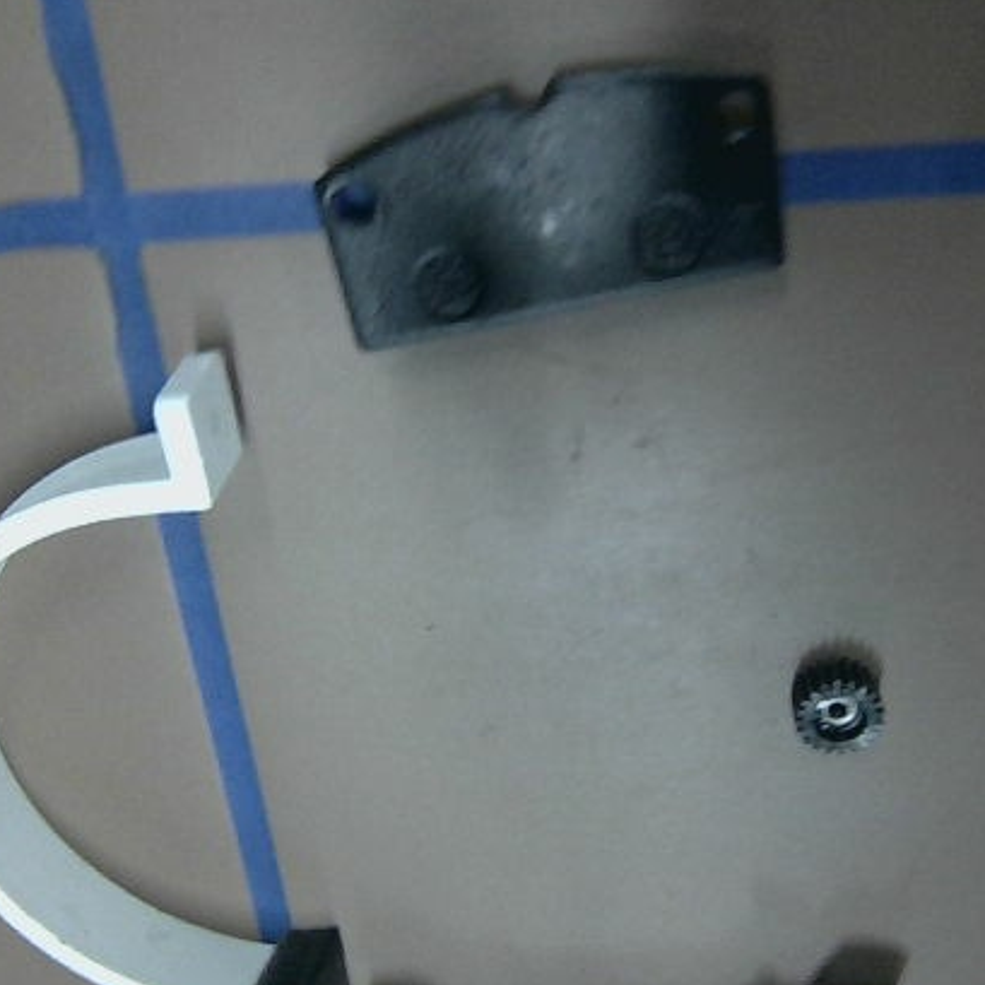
Looking at the image, how far left or right of the fingertips is the small dark toothed bearing gear?
(A) left 4.6 cm (B) right 4.6 cm
(B) right 4.6 cm
Robot, how far forward along the gripper's axis is the small dark toothed bearing gear from your fingertips?
(A) 16.1 cm (B) 11.1 cm
(B) 11.1 cm
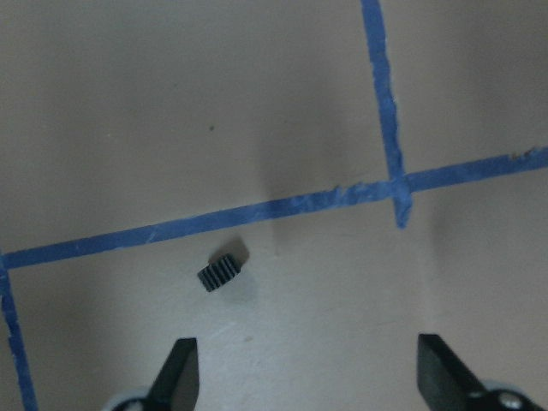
Looking at the image, how far left or right of the fingertips is the small dark toothed bearing gear?
(A) left 4.1 cm (B) right 4.1 cm
(A) left 4.1 cm
Robot, how far forward along the gripper's axis is the small dark toothed bearing gear from your fingertips?
(A) 4.0 cm (B) 6.2 cm
(B) 6.2 cm
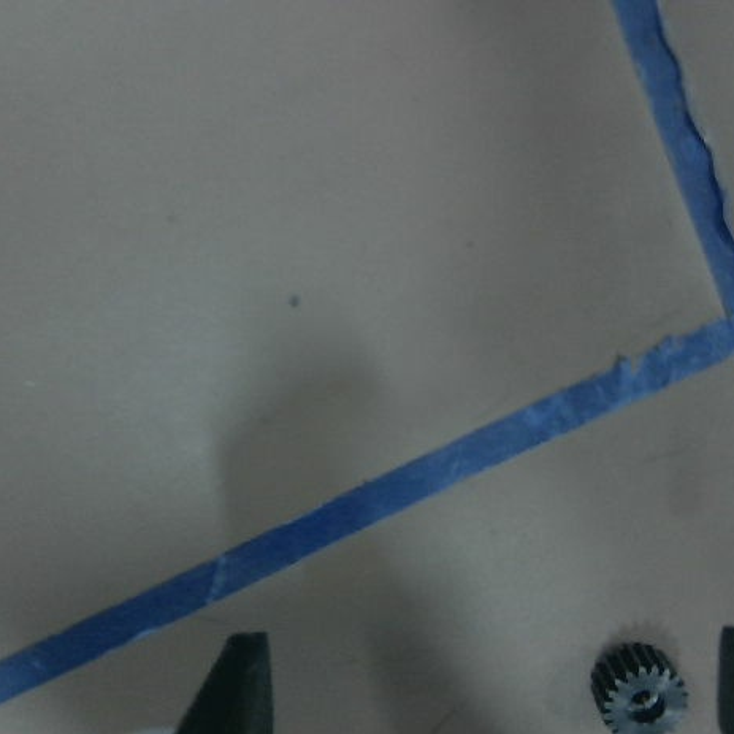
Looking at the image, how far left or right of the fingertips is the small dark toothed bearing gear?
(A) left 3.9 cm (B) right 3.9 cm
(B) right 3.9 cm
Robot, how far forward along the gripper's axis is the small dark toothed bearing gear from your fingertips (centimeters)?
2.0 cm
